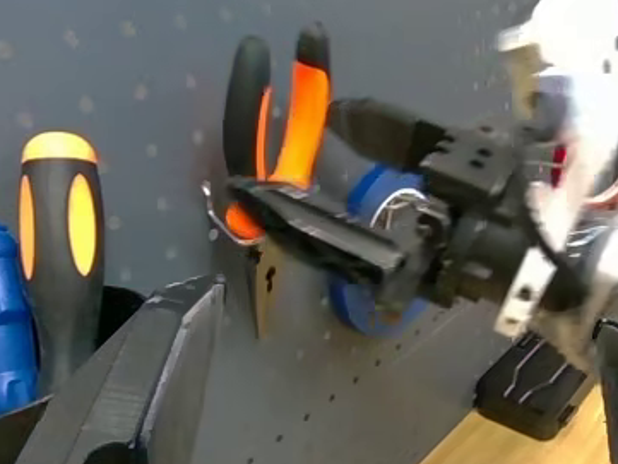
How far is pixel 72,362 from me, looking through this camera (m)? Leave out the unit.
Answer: 0.226
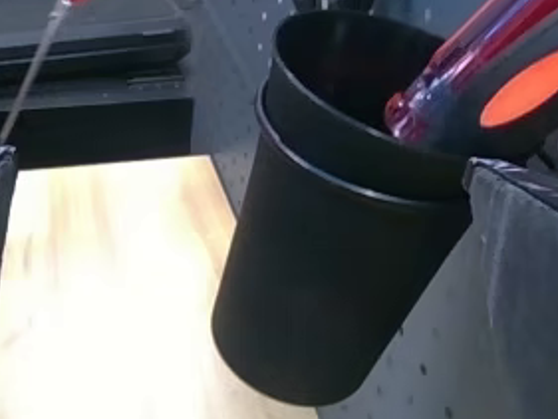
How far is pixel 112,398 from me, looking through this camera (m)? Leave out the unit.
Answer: 0.508
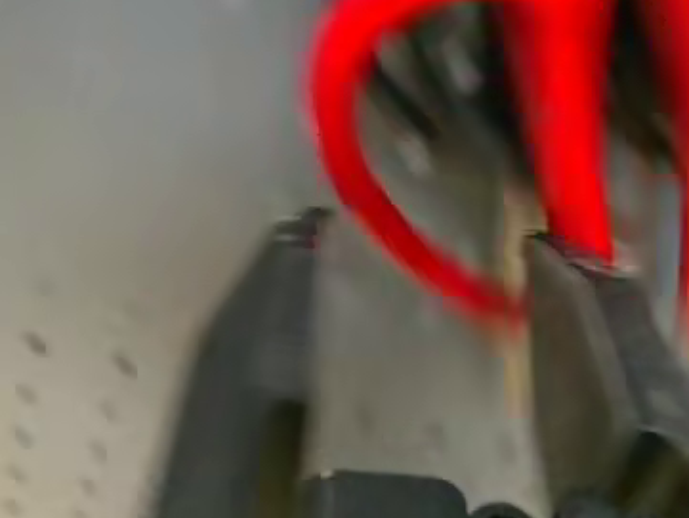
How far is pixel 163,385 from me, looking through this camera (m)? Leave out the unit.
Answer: 0.213
